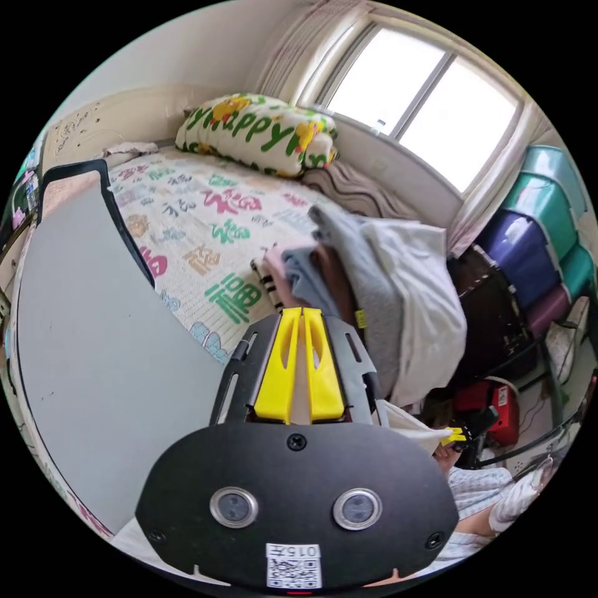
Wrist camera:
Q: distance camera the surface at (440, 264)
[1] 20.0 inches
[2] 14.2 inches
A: [2]
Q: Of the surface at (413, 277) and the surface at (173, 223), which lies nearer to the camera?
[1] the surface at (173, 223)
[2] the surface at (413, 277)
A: [2]
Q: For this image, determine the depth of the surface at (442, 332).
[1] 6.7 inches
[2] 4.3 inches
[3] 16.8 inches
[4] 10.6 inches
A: [4]
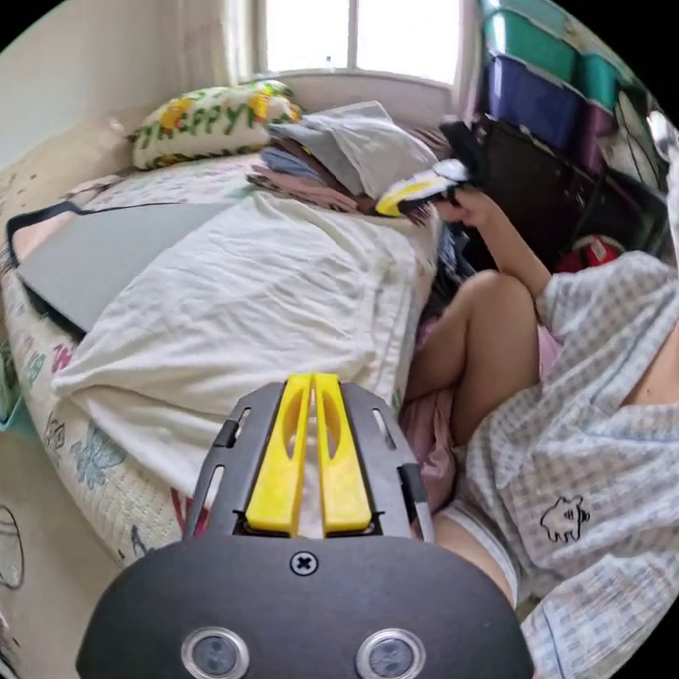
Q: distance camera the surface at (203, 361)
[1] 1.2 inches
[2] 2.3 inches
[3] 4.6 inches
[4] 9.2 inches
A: [4]
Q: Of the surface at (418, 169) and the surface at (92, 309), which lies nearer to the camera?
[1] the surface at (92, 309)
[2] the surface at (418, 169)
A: [1]
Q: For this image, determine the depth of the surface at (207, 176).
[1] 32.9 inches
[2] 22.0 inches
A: [1]
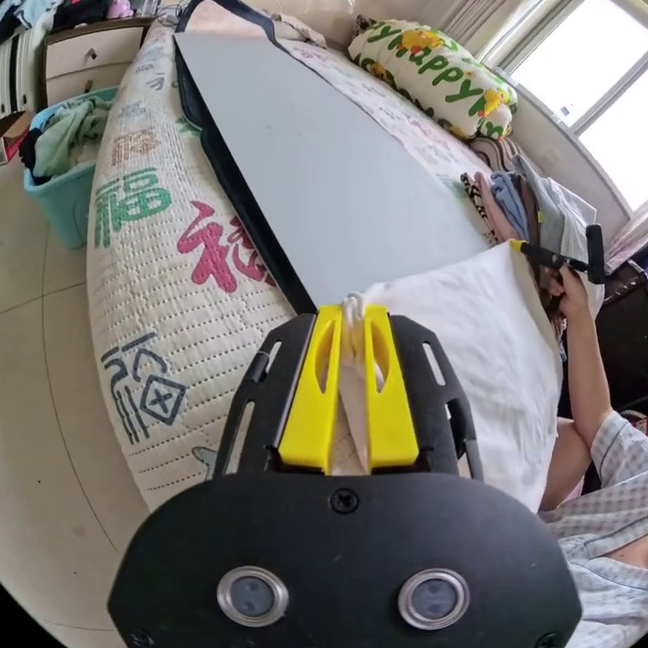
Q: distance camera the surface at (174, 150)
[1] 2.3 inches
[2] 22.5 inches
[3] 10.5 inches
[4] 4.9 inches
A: [3]
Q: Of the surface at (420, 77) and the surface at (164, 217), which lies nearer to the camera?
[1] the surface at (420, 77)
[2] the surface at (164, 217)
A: [2]
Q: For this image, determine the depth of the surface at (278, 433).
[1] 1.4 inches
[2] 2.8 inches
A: [2]
